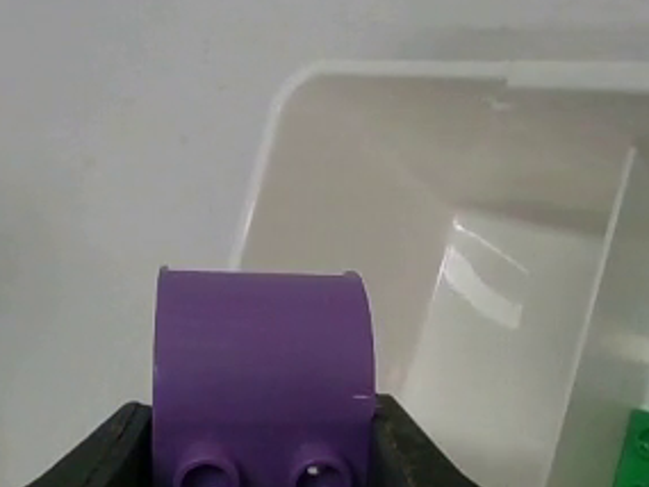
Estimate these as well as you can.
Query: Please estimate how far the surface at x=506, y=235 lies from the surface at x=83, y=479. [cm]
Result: 21.7
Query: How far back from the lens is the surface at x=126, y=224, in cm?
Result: 41.0
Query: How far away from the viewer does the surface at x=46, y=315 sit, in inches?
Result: 16.8
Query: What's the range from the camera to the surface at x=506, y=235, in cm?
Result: 30.0
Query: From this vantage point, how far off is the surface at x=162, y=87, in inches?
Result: 16.5
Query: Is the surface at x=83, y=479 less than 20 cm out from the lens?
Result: yes
